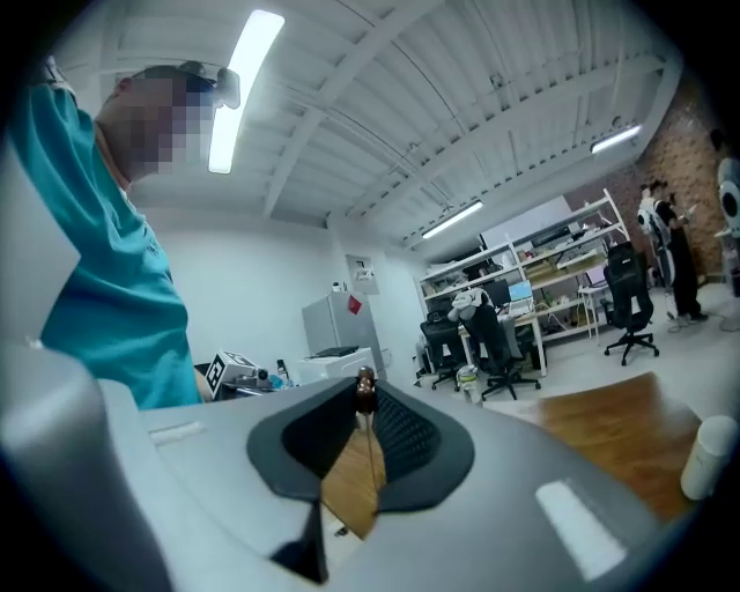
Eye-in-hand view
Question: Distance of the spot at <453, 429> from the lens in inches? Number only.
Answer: 2.0

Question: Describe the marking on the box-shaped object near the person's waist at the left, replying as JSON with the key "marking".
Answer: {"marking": "black and white blocky pattern, like a printed visual marker"}

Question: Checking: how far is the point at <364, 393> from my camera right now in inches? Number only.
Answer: 3.7

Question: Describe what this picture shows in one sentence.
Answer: A fisheye view from a gripper shows a bright workshop with a person in a teal shirt on the left, and office chairs, cluttered shelves and a brick wall on the right.

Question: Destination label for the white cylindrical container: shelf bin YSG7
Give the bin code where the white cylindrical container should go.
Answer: Shelf bin YSG7

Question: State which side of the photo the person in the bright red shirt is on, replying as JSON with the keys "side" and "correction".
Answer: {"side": "left", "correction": "The shirt of the person on that side is teal, not bright red."}

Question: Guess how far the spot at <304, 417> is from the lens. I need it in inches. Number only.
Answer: 2.3

